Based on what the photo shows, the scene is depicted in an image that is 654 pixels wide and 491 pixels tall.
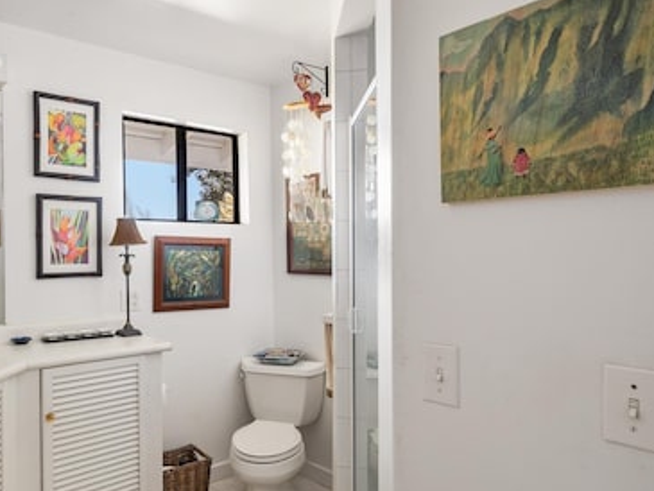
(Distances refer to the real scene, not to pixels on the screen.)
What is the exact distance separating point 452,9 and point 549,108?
32 cm

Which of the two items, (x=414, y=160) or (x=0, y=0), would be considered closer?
(x=414, y=160)

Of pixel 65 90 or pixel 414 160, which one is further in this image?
pixel 65 90

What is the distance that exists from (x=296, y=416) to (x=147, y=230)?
133 cm

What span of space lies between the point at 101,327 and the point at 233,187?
122cm

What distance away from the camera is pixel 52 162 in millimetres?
2222

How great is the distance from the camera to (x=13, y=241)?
2087 millimetres

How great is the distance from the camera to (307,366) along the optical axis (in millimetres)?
2792

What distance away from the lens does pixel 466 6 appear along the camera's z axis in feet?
3.69

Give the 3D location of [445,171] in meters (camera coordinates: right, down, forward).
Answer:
(0.23, -0.15, 1.11)

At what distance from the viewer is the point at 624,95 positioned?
0.92 meters

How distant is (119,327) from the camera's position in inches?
95.6

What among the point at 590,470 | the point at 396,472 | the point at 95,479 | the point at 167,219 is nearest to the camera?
the point at 590,470

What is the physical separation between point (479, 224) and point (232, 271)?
2134 mm

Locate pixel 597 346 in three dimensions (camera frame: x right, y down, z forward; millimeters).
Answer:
(443, 177, 924)

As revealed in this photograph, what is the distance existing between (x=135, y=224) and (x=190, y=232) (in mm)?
484

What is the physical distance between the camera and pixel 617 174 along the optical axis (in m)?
0.91

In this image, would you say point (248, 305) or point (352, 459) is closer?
point (352, 459)

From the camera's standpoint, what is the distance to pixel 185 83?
283cm

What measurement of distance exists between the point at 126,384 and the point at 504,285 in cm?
158

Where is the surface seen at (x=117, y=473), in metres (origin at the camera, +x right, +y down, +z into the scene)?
(-0.88, 0.96, 1.89)

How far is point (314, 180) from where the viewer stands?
2.92 meters

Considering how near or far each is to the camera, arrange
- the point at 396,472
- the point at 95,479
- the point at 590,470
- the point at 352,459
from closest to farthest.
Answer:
the point at 590,470, the point at 396,472, the point at 95,479, the point at 352,459
